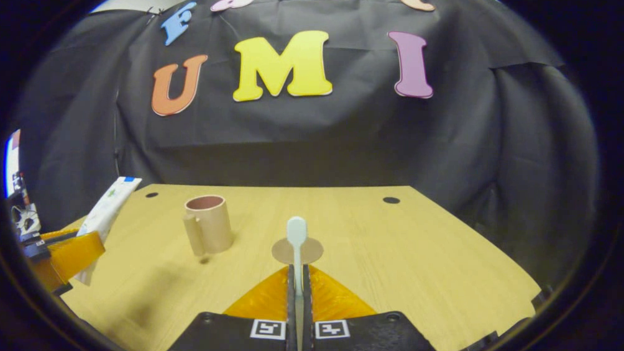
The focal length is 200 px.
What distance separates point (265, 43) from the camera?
61.0 cm

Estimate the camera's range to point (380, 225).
43.0 cm

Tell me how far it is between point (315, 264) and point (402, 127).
57.1 cm

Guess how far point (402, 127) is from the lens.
62.3 cm

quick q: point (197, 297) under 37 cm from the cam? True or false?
true

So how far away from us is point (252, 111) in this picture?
66.9 cm

